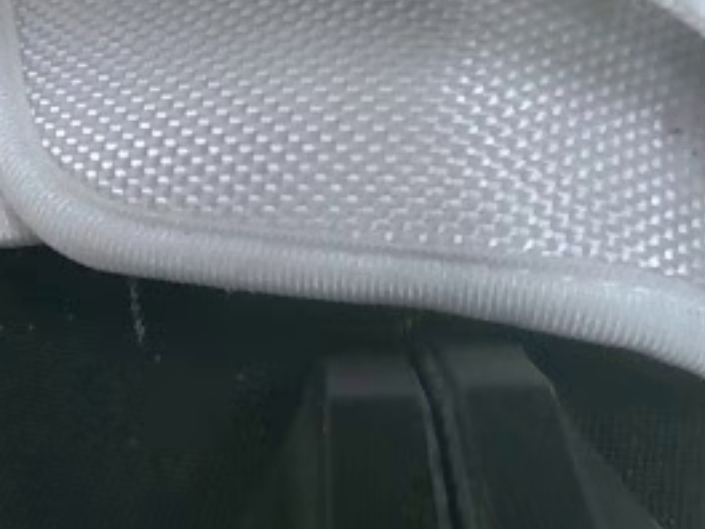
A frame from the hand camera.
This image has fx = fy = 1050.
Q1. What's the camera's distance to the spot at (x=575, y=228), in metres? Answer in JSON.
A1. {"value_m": 0.087}

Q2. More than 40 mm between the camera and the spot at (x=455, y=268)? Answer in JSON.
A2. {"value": true}

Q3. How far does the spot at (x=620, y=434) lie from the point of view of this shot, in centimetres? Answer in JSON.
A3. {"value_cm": 9.0}

